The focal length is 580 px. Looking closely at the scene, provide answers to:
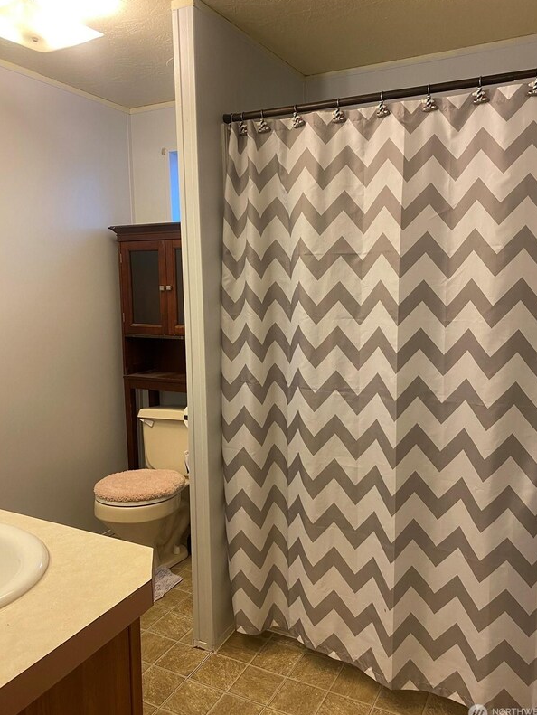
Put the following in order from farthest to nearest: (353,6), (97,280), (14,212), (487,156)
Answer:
(97,280)
(14,212)
(353,6)
(487,156)

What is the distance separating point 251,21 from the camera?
6.80 ft

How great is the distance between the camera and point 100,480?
2900 millimetres

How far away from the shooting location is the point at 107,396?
3063 mm

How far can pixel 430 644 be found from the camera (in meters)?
1.90

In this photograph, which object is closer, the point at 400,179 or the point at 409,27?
the point at 400,179

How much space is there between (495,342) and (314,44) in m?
1.43

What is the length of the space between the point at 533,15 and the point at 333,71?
2.86ft

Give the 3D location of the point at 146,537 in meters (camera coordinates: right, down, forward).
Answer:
(-0.56, 0.83, 2.66)

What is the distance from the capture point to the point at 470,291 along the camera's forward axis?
1734mm

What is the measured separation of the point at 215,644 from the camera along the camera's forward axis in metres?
2.22

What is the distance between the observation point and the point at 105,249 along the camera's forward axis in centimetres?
302

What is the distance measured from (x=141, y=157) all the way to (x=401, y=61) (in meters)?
1.44

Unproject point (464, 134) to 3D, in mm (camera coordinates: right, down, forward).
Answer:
(582, -664, 1701)

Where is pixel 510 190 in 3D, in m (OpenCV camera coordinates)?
(0.70, -0.48, 1.65)

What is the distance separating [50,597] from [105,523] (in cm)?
167

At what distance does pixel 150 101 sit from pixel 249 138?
1232 mm

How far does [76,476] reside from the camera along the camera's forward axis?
2.90 m

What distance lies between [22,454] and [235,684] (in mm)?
1351

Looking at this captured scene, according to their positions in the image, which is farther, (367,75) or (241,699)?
(367,75)

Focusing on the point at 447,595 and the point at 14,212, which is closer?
the point at 447,595

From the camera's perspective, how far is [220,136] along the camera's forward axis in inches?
82.5

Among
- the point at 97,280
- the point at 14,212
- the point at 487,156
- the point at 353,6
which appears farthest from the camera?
the point at 97,280
